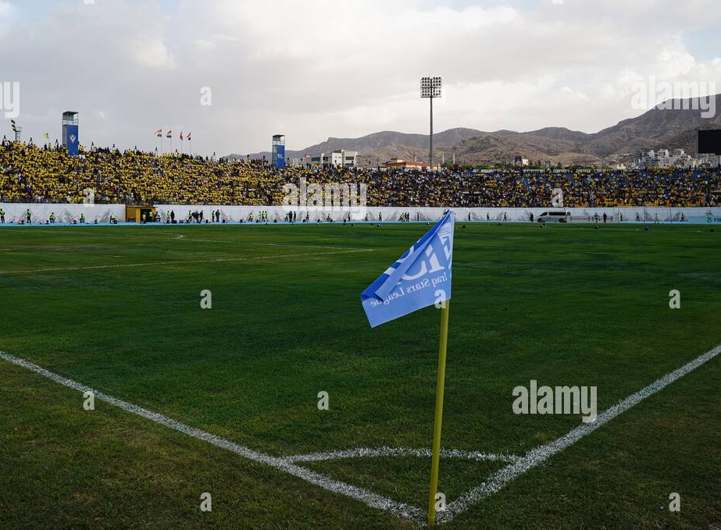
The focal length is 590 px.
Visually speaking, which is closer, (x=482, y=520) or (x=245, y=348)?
(x=482, y=520)

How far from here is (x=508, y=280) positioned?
17.6 meters

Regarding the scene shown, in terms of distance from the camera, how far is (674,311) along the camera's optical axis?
1269 centimetres

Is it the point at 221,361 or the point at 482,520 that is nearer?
the point at 482,520

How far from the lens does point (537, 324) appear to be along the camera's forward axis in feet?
36.4

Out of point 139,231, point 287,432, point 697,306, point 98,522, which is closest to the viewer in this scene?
point 98,522

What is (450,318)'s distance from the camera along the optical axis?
37.4ft

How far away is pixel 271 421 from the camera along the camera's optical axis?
19.9ft

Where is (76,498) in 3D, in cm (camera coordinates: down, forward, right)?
(175, 441, -214)

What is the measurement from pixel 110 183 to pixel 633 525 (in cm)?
6858

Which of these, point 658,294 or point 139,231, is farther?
point 139,231

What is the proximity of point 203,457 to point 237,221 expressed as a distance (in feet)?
209

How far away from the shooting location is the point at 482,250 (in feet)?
95.5

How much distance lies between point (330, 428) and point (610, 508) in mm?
2522

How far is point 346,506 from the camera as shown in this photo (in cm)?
441

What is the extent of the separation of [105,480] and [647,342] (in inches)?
331

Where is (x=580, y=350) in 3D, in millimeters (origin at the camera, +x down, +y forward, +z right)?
(1279, 9199, 3292)

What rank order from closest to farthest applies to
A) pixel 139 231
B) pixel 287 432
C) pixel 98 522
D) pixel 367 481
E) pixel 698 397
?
pixel 98 522 < pixel 367 481 < pixel 287 432 < pixel 698 397 < pixel 139 231

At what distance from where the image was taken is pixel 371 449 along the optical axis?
5476 mm

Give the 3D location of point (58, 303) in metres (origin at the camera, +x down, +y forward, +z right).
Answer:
(0.83, 12.53, -6.57)

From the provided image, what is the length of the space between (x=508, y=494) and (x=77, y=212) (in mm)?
58791

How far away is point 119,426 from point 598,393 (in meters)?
5.38

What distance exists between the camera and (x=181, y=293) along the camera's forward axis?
1420 centimetres
